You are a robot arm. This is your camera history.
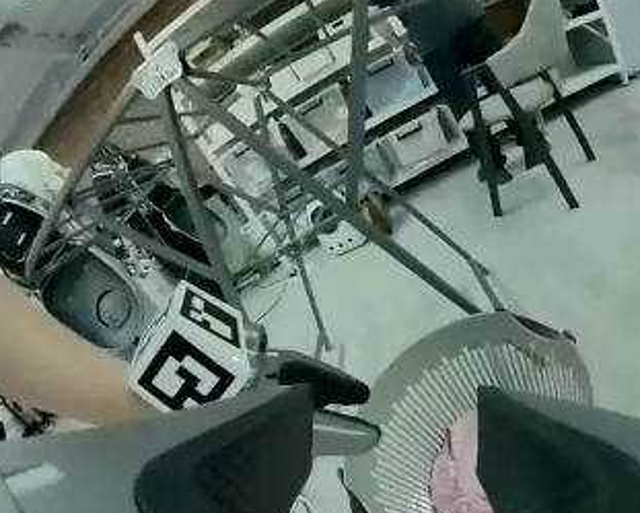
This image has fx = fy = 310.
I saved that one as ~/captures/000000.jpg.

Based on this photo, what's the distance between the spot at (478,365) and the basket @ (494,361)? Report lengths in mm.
31 millimetres
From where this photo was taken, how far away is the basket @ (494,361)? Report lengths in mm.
470 millimetres
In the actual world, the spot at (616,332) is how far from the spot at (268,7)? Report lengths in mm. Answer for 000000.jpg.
2921 millimetres
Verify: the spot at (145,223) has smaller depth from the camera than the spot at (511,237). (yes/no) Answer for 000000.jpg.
no
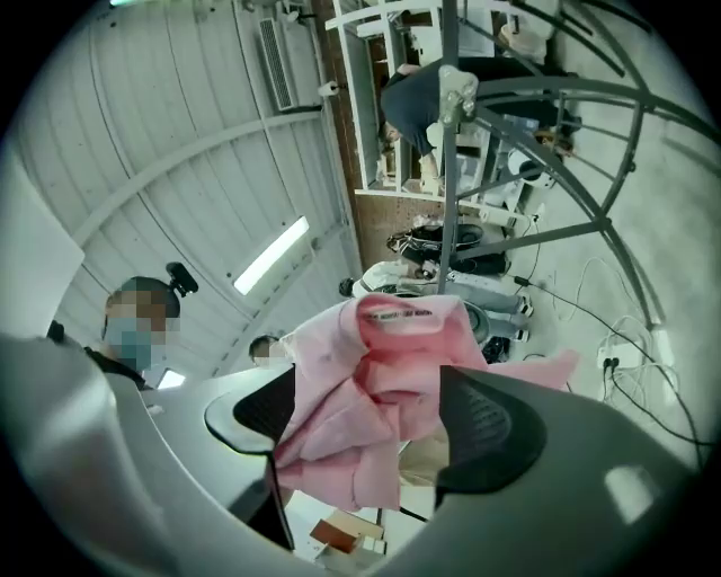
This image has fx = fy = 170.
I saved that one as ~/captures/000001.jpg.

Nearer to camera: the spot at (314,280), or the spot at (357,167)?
the spot at (357,167)
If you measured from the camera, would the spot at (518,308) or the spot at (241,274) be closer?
the spot at (518,308)
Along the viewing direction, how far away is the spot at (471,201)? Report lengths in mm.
1504 millimetres
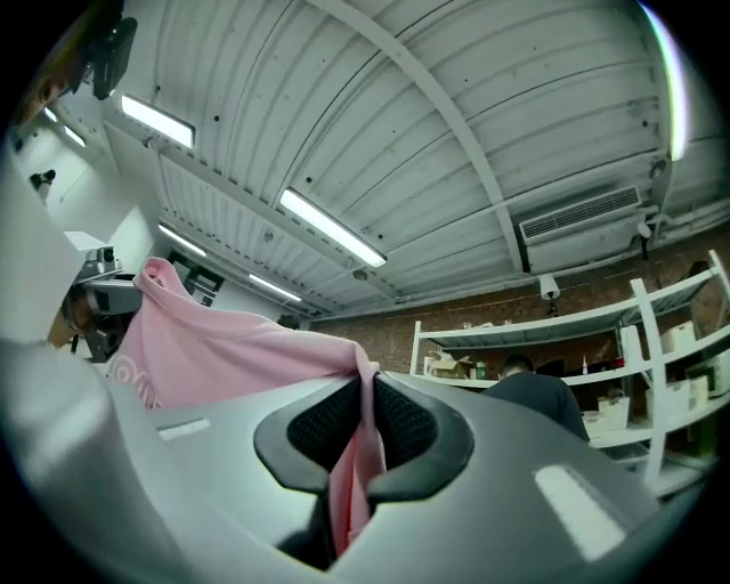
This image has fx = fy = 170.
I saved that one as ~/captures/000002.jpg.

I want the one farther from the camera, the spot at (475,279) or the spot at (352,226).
the spot at (475,279)
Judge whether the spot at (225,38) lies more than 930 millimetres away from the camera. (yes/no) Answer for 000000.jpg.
yes
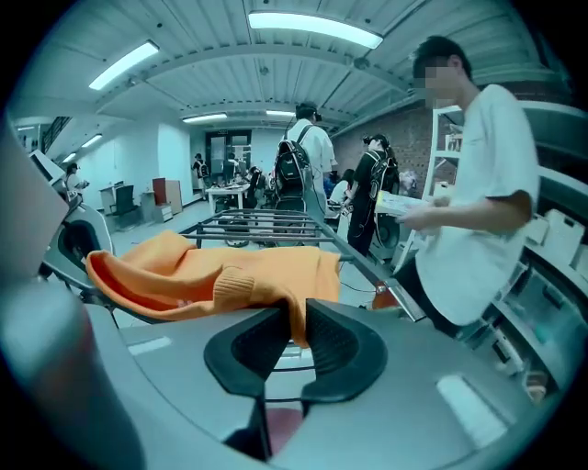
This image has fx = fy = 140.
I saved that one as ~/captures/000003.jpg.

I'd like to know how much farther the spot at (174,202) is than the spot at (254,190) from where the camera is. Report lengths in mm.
444 millimetres
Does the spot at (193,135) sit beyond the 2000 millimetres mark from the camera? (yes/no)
yes
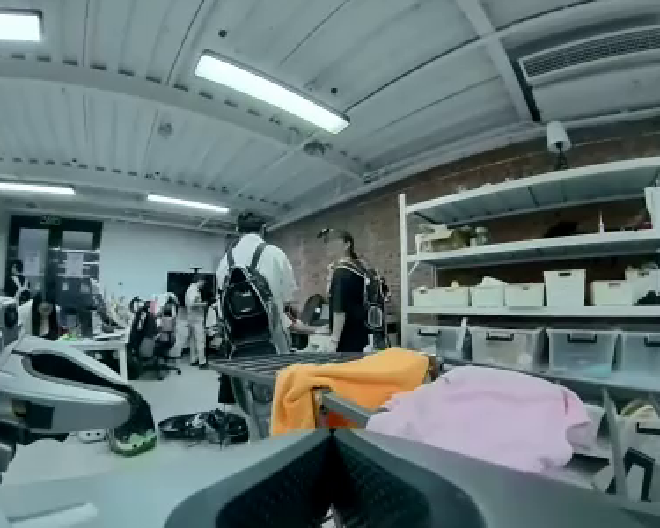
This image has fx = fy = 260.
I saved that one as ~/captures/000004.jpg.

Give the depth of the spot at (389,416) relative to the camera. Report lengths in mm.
300 millimetres
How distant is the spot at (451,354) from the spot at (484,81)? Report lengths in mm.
2230 millimetres
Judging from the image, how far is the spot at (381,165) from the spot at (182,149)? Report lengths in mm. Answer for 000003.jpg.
4892 millimetres
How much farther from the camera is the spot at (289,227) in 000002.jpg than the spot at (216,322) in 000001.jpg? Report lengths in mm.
417 millimetres
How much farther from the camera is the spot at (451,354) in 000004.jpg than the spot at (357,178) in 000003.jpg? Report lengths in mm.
352 millimetres
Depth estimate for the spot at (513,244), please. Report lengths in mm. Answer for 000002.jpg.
1379 millimetres
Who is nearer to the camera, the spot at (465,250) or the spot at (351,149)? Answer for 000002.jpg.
the spot at (351,149)
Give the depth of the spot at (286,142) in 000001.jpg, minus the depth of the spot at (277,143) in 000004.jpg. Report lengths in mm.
-897 millimetres
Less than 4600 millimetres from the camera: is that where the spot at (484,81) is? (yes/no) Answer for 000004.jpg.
yes
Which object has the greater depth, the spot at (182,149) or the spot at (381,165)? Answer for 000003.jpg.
the spot at (182,149)
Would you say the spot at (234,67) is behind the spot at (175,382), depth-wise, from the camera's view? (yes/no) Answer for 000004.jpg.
no
